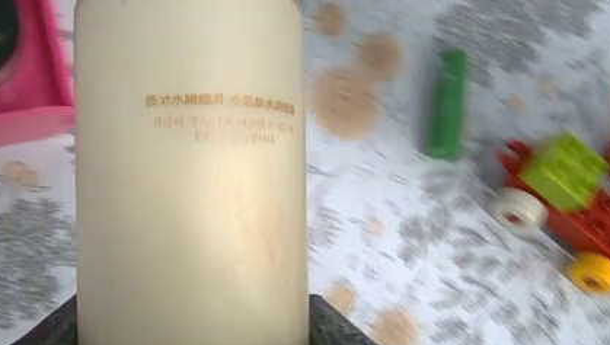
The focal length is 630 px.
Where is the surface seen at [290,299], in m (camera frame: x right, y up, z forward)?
(-0.003, -0.021, 0.103)

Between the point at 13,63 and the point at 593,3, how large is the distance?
1.295 feet

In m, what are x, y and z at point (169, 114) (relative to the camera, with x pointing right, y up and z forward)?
(-0.020, 0.009, 0.093)

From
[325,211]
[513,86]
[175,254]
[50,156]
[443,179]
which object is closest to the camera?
[175,254]

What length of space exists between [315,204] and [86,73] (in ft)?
0.912

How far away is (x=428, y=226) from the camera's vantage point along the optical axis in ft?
1.292

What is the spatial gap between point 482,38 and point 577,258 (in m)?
0.154

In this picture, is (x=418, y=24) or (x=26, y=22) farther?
(x=418, y=24)

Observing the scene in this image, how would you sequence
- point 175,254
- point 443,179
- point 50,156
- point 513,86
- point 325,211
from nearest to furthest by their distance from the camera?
1. point 175,254
2. point 50,156
3. point 325,211
4. point 443,179
5. point 513,86

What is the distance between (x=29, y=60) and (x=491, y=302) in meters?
0.303

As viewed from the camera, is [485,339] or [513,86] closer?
[485,339]

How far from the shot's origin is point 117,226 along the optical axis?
0.094m

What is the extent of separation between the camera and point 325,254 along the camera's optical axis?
366 mm

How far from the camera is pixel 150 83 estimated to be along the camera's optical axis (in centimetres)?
9.3

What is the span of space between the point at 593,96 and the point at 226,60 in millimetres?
421

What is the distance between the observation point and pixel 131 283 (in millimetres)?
93

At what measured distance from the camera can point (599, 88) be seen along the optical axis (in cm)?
46.6

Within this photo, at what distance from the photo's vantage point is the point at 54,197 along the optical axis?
1.053 ft

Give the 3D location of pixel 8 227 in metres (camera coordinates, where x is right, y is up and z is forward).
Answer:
(-0.156, -0.028, 0.309)

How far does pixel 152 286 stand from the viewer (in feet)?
0.303

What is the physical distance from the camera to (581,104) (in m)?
0.457

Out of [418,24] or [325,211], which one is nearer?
[325,211]

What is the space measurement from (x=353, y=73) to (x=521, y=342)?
7.66 inches
